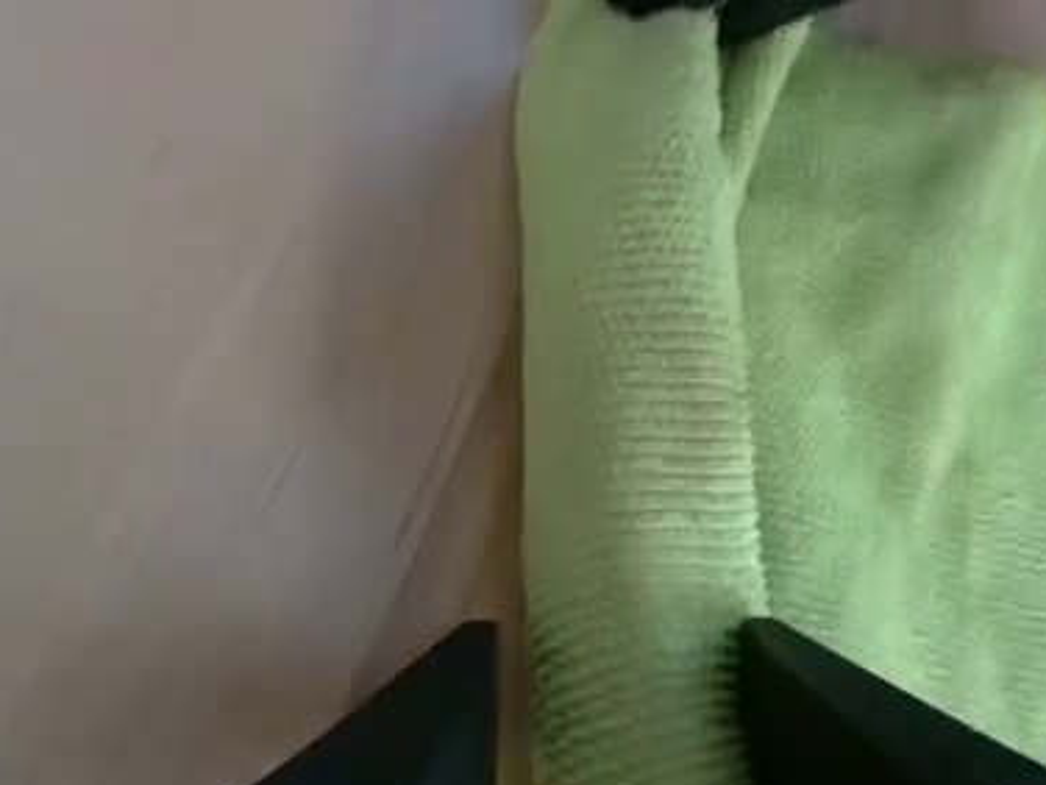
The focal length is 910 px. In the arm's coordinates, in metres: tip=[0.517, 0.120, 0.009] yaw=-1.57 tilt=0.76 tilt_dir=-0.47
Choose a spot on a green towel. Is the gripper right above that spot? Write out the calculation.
Green towel: pixel (922, 371)
Going straight down, the gripper lands at: (619, 658)
Gap right in the image ≈ 0.062 m
Gap up in the image ≈ 0.053 m
Image right, in the arm's axes = (cos(yaw), sin(yaw)) = (cos(-1.57), sin(-1.57)) = (0.001, -1.000)
Image up, in the arm's axes = (-sin(yaw), cos(yaw)) = (1.000, 0.001)
Move = gap right × image right + gap up × image up = 0.062 × (0.001, -1.000) + 0.053 × (1.000, 0.001) = (0.053, -0.062) m
New position = tip + move = (0.517, 0.120) + (0.053, -0.062) = (0.570, 0.058) m
Length of the move = √(0.053² + (-0.062)²) = 0.082 m
Lined up (within 0.02 m)? 0.082 ≥ 0.02, so no
